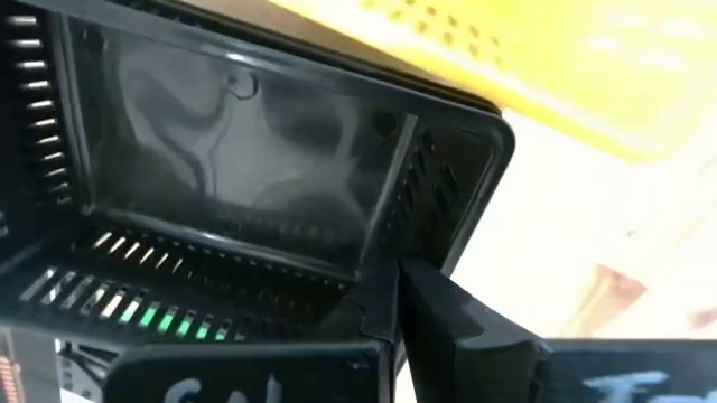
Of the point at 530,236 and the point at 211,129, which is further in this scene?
the point at 530,236

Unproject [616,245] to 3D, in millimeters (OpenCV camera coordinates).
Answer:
(143, 23, 202)

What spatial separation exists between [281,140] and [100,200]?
4.23 inches

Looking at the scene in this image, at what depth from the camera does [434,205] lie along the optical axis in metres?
0.13

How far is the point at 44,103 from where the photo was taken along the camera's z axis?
6.27 inches

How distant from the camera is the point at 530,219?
0.673 feet

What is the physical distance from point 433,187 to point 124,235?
0.530 ft

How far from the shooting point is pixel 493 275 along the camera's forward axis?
0.23 meters

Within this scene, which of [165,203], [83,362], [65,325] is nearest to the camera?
[65,325]

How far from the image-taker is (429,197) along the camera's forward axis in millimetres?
137

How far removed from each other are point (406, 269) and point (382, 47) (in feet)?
0.17

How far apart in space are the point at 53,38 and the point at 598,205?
0.898ft

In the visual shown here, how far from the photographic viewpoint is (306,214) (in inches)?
7.66

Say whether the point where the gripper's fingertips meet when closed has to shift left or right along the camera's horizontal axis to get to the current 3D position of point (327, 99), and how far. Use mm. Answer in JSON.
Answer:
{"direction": "left", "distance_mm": 26}

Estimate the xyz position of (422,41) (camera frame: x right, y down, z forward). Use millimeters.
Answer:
(13, -35, 78)

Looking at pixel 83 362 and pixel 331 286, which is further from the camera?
pixel 83 362

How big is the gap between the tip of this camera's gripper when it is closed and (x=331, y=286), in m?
0.10

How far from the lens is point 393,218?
0.570 feet

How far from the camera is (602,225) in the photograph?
0.649 ft

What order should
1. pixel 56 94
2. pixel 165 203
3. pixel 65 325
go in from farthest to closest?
pixel 165 203, pixel 56 94, pixel 65 325

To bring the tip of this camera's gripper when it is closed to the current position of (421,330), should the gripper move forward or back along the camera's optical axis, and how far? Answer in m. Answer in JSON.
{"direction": "back", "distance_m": 0.033}

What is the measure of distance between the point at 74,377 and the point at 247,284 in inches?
12.39

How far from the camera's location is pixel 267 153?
7.18 inches

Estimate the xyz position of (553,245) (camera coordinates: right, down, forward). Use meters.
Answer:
(0.111, 0.024, 0.209)

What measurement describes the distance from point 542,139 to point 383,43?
136 mm

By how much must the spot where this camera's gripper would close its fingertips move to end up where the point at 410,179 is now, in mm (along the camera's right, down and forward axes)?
(11, -30, 48)

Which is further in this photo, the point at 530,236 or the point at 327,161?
the point at 530,236
